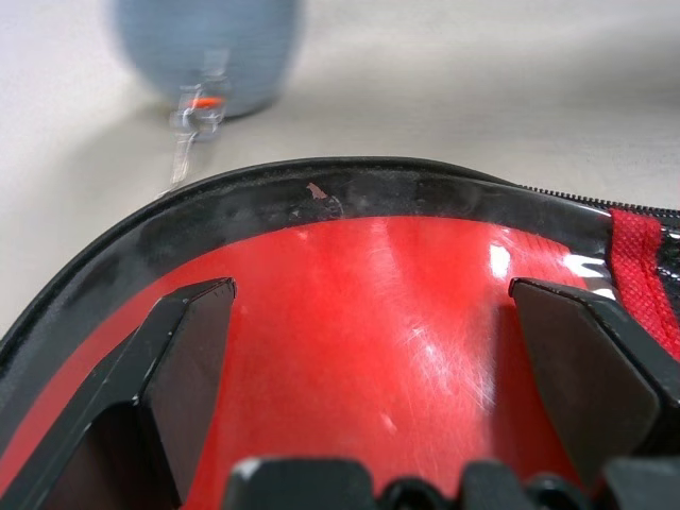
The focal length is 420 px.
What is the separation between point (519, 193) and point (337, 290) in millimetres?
63

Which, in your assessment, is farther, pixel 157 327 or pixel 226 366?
pixel 226 366

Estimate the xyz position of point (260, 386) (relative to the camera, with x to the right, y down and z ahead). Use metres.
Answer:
(-0.019, 0.031, 0.099)

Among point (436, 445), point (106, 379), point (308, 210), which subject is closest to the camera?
point (106, 379)

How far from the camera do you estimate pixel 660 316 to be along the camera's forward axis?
0.10 metres

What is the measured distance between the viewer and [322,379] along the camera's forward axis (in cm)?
9.9

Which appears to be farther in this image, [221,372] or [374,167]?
[374,167]

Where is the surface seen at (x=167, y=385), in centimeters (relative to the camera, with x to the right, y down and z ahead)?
(-2.6, 2.0, 6.4)

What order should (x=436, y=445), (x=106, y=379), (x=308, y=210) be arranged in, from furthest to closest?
(x=308, y=210), (x=436, y=445), (x=106, y=379)

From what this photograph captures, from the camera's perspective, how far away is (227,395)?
0.10 meters

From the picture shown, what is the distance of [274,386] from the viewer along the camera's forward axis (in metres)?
0.10

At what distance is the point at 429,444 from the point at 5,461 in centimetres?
9.3

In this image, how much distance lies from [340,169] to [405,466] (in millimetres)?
89

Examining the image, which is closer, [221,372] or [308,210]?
[221,372]

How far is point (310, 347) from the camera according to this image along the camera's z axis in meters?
0.10

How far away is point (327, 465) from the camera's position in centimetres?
5.5

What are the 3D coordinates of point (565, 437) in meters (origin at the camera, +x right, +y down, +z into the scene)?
(0.044, 0.035, 0.080)

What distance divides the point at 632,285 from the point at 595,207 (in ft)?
0.08

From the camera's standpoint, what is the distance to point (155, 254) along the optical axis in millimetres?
124

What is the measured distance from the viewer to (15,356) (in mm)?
104

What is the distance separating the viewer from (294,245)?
0.12 m
